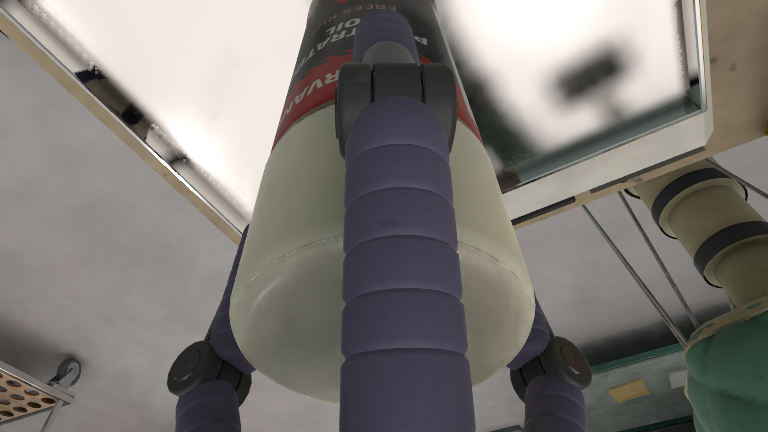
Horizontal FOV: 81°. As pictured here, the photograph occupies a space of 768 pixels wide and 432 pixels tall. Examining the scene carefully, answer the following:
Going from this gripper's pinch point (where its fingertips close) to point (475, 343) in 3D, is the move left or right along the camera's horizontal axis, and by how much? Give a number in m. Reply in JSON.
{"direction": "right", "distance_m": 0.020}

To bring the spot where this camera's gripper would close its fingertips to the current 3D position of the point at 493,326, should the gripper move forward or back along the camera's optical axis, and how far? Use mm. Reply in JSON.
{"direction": "back", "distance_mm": 40}

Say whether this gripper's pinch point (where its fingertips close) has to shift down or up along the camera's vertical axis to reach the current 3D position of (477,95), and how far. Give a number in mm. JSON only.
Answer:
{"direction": "up", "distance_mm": 61}

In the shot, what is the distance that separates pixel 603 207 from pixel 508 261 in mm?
1680

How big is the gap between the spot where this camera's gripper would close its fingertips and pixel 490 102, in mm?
147

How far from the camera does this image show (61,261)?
1.687m

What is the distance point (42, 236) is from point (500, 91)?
1.859 meters

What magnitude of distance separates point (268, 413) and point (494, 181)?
2.754 metres

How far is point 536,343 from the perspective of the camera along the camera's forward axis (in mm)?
114

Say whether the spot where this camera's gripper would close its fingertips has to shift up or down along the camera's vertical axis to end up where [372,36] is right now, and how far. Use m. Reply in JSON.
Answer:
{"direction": "up", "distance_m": 0.031}

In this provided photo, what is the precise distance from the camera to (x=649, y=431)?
236.0 cm

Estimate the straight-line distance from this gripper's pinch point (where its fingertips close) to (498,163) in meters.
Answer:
0.167

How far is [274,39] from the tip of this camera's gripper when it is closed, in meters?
0.136

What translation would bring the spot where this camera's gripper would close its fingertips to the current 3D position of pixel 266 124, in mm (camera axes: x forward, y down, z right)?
(126, -47, -65)

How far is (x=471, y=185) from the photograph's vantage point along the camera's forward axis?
0.091 metres

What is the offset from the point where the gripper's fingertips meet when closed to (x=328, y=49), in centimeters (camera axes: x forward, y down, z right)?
(0.7, -4.5, -1.6)

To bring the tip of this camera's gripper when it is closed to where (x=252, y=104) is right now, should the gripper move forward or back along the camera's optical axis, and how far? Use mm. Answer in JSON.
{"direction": "forward", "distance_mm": 118}

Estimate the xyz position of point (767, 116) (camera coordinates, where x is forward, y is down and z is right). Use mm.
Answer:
(385, -84, 325)

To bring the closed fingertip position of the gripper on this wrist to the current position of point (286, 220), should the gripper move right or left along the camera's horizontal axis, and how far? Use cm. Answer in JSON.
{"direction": "left", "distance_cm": 1.7}

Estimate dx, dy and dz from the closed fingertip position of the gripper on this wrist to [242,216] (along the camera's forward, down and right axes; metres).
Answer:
(0.171, 0.005, -0.093)
